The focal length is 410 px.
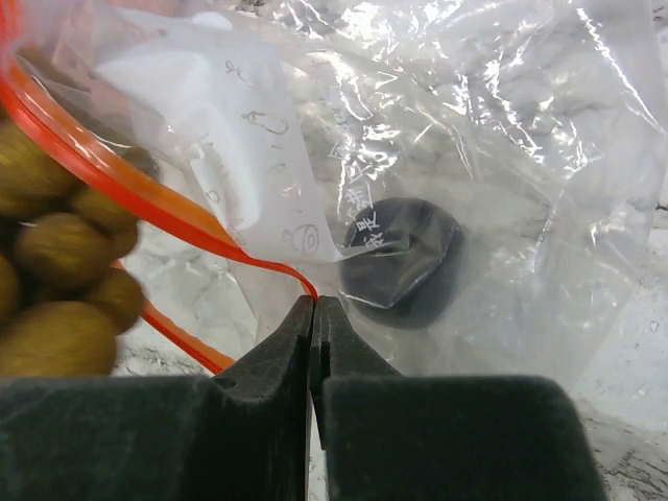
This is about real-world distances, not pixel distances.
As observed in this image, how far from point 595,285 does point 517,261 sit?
3.6 centimetres

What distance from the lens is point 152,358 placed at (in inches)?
12.60

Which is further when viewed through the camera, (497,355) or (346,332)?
(497,355)

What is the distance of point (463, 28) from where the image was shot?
23.6 cm

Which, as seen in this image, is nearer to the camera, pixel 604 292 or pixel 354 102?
pixel 604 292

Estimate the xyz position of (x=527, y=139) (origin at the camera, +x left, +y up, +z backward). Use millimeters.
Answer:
(-99, 59, -211)

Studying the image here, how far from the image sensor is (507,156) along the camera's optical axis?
215 mm

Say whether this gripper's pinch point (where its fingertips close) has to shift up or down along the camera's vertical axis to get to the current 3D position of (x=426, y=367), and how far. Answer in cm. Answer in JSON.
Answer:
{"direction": "down", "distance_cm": 4.4}

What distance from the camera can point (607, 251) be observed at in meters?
0.188

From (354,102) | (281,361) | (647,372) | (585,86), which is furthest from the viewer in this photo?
(354,102)

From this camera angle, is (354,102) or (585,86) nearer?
(585,86)

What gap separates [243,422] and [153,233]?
0.332 meters

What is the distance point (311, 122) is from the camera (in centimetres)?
27.9

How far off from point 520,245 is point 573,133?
0.201 ft

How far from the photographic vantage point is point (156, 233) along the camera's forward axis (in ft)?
1.112

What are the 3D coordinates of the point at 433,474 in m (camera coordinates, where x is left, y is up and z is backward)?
(-0.007, -0.016, -0.029)

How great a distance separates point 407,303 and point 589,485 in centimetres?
20.1

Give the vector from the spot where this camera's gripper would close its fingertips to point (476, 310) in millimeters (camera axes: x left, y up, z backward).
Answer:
(-79, -12, -63)

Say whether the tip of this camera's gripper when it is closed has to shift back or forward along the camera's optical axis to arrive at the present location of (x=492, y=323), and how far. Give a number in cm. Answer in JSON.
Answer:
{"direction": "forward", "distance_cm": 5.8}

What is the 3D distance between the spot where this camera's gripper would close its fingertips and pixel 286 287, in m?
0.123

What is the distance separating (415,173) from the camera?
0.238 m

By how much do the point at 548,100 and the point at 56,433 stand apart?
240mm

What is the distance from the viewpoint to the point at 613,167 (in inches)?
7.55

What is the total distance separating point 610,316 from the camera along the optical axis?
18.5cm

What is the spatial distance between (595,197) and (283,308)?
0.609 feet

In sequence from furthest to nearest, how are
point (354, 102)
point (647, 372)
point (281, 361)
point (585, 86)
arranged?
point (354, 102) > point (585, 86) > point (647, 372) > point (281, 361)

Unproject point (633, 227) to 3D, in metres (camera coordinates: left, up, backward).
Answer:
(-0.135, 0.012, -0.185)
